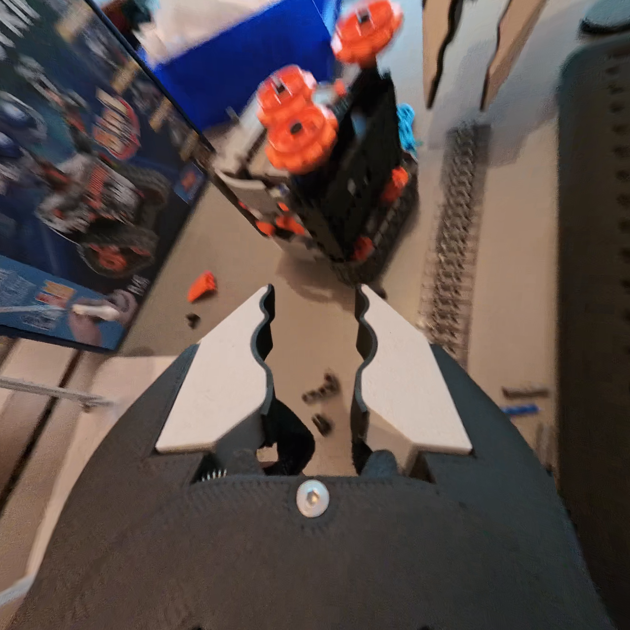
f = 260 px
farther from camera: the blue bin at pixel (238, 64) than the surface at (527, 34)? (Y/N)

Y

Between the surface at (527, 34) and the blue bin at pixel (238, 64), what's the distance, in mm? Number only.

333

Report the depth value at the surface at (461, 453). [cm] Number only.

6.0

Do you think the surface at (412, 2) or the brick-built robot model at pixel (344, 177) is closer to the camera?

brick-built robot model at pixel (344, 177)

